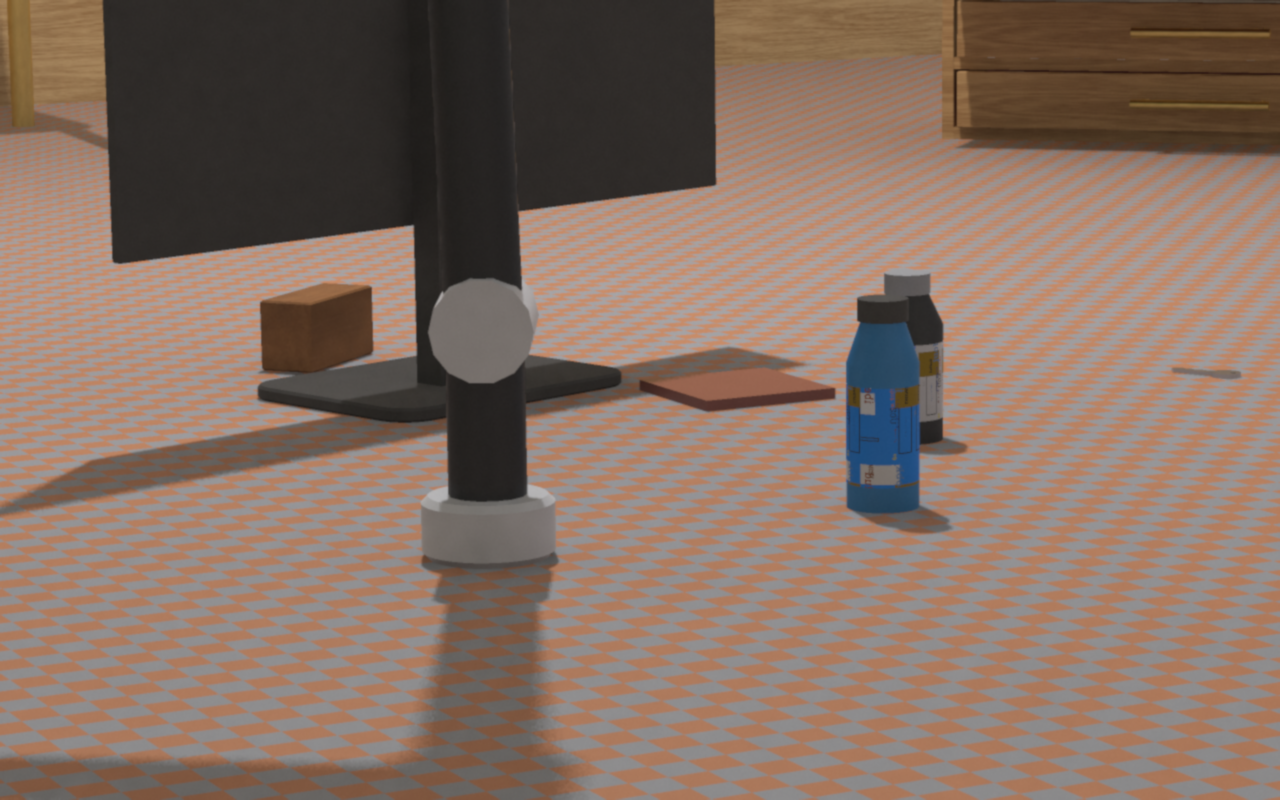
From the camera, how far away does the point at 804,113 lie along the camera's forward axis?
4556mm

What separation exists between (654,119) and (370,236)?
30.78 inches

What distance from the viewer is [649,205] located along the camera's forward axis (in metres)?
3.622

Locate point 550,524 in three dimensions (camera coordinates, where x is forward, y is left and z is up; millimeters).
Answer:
(2002, 49, -69)

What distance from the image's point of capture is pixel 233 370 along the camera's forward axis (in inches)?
104.58

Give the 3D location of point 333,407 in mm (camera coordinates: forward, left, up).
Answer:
(2471, 208, -5)

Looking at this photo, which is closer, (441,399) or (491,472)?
(491,472)

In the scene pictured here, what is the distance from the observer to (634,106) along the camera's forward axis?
8.724 feet

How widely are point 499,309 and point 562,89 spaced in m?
0.663

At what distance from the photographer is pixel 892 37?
5415 mm

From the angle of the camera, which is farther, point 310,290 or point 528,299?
point 310,290

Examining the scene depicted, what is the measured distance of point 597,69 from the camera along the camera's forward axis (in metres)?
2.627

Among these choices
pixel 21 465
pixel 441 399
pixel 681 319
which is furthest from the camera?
pixel 681 319

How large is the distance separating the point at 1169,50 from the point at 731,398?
1.782 metres

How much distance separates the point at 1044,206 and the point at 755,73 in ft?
5.332

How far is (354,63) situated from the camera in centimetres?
246.1

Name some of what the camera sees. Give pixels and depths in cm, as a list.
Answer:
- block (316, 327): 264.0 cm
- bottle (882, 410): 210.9 cm

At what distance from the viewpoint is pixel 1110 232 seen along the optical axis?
3.369 meters
